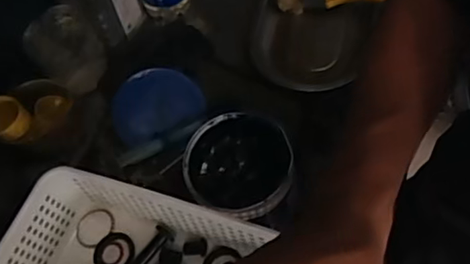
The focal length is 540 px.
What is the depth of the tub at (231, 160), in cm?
53.0
